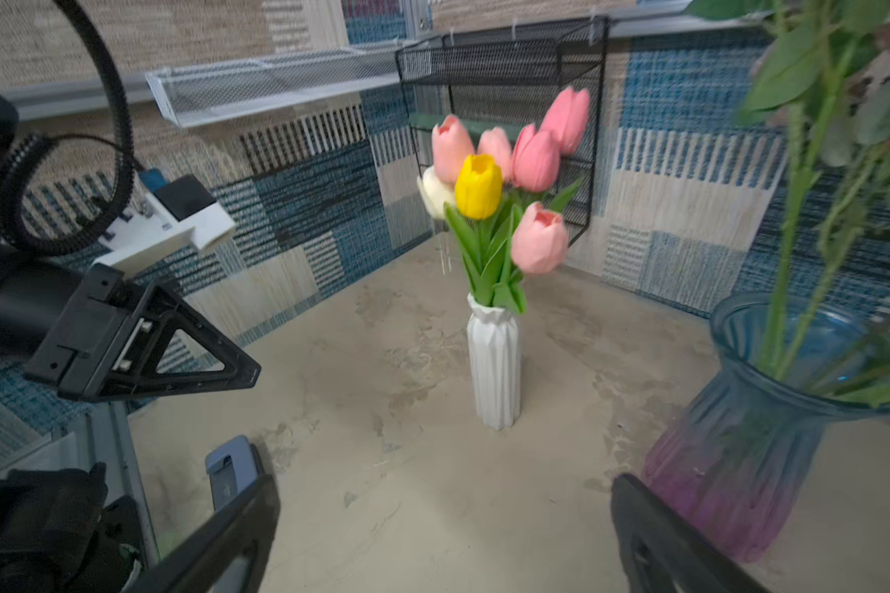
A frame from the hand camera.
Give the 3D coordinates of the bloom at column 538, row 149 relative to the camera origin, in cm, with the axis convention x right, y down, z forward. (6.8, -10.5, 25.3)
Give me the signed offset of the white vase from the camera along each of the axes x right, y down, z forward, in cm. (5.1, 2.7, 36.3)
